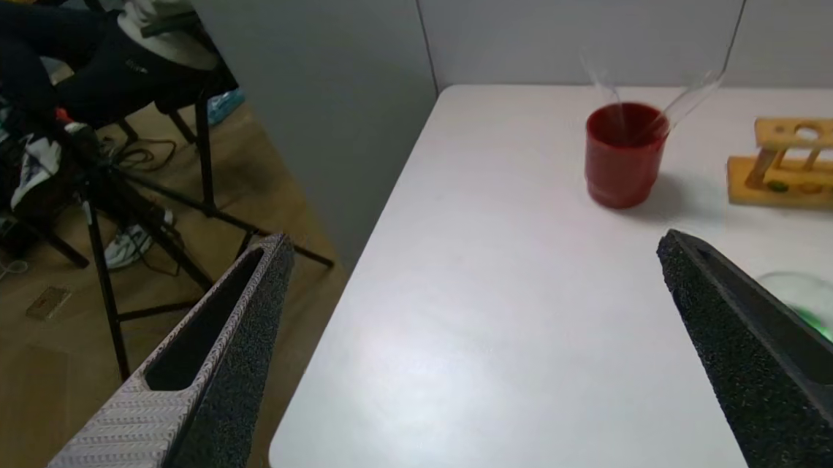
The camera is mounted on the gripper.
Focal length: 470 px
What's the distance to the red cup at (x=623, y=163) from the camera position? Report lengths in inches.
18.2 in
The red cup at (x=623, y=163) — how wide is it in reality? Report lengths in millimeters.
72 mm
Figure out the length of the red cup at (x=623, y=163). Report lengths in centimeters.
11.1 cm
